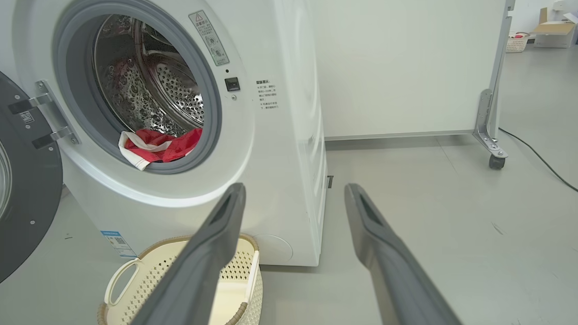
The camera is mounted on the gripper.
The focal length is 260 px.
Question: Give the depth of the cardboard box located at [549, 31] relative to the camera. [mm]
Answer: 1879 mm

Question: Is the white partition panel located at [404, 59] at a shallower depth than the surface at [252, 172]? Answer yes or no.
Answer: no

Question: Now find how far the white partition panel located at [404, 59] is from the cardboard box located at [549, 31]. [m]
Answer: 2.085 m

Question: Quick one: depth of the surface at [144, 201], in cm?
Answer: 49.7 cm

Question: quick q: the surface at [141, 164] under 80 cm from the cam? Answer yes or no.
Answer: yes

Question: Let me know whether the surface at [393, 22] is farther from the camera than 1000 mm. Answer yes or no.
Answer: no

